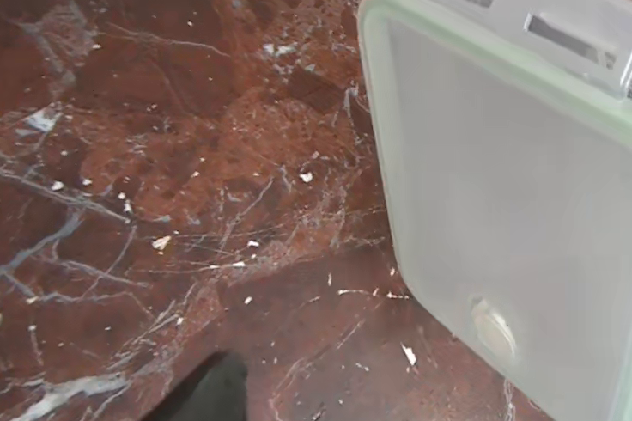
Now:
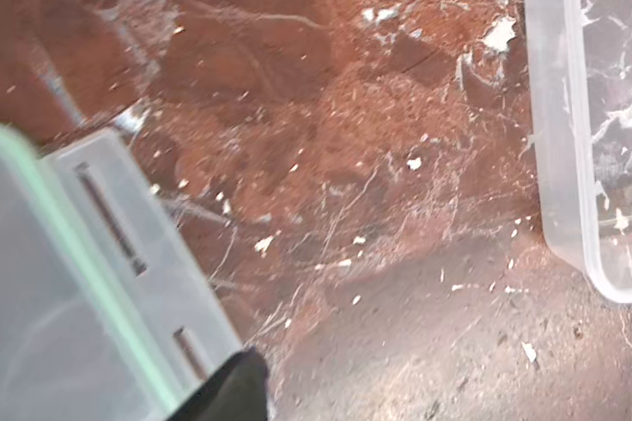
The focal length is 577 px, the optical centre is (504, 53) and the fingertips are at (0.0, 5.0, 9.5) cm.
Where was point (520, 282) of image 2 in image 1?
[400, 288]
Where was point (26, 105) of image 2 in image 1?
out of view
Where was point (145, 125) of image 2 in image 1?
[55, 126]
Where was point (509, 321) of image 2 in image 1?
[391, 326]
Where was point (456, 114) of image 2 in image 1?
[344, 137]
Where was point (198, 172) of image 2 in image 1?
[103, 172]
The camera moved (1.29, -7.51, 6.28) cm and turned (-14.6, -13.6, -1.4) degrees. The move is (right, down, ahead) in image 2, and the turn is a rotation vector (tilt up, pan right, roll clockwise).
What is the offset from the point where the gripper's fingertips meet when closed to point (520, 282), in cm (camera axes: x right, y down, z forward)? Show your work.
Match in image 1: (400, 288)
Lens distortion: small
With the camera's turn undone = (400, 288) rotated by (14.6, 13.6, 1.4) degrees = (537, 126)
Parallax in y = 126 - 282 = -156 px
Pixels from centre = 126 - 53 = 73 px
Depth = (focal length * move down - pixels from centre * move ahead) / parallax = (577 * (-7.51) - 73 * 6.28) / (-156) = (-4333.27 - 458.44) / (-156) = -4791.71 / (-156) = 30.7 cm
Right of the camera ~ 0.9 cm
Down from the camera ~ 11.4 cm
From the fingertips = (right, down, depth) - fingertips = (0.9, 11.4, 30.7) - (0.0, 5.0, 9.5) = (0.9, 6.4, 21.2) cm
Is that point where the fingertips would close? no
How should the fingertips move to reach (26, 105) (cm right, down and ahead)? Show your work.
Match in image 1: out of view, so can't triangulate
Depth by eye ~ 23.0 cm
Right of the camera ~ -19.1 cm
Down from the camera ~ 1.9 cm
From the fingertips = (right, down, depth) - fingertips = (-19.1, 1.9, 23.0) - (0.0, 5.0, 9.5) = (-19.1, -3.1, 13.5) cm
Is that point where the fingertips would close? no
